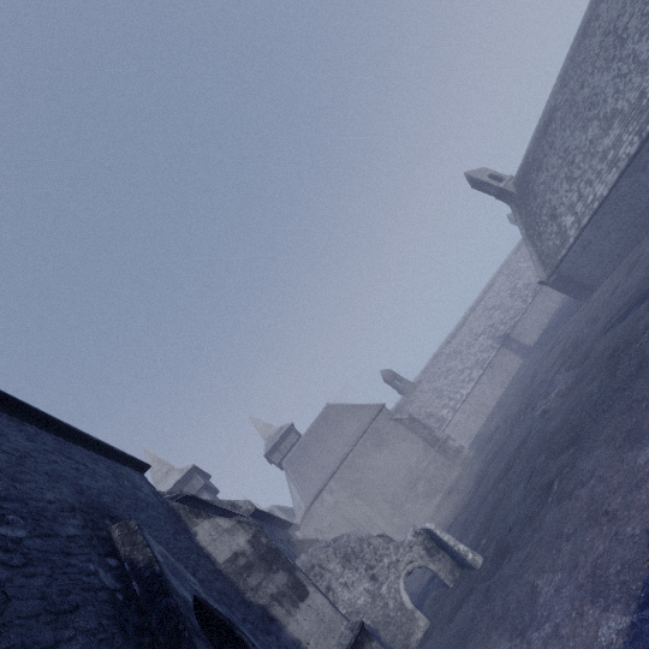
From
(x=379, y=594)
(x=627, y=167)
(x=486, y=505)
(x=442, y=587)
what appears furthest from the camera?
(x=627, y=167)

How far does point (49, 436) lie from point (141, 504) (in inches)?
75.9

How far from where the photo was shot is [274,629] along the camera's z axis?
6610mm

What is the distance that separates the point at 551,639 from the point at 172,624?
6.26m

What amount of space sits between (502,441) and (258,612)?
20080 millimetres

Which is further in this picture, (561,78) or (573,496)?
(561,78)

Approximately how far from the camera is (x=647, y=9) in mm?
18497

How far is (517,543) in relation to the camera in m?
10.7

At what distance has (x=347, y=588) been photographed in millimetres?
14115

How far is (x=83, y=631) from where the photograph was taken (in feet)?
9.50

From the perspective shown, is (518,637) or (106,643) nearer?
(106,643)

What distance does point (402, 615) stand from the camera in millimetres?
13626

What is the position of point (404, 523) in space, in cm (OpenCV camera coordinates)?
(574, 1447, 2895)

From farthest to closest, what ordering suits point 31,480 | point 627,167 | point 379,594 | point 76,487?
point 627,167, point 379,594, point 76,487, point 31,480

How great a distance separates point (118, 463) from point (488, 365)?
4459 cm

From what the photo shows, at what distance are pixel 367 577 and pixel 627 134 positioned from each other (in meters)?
24.4

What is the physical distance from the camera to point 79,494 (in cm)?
481

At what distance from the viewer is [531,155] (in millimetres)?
29516

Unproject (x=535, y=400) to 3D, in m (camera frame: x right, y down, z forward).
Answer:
(11.42, 4.11, 21.75)

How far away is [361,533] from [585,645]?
9978mm

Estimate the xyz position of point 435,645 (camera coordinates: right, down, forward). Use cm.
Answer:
(315, 920, 1153)

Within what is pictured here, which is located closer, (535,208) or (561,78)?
(561,78)

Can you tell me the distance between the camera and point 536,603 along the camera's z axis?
25.4ft
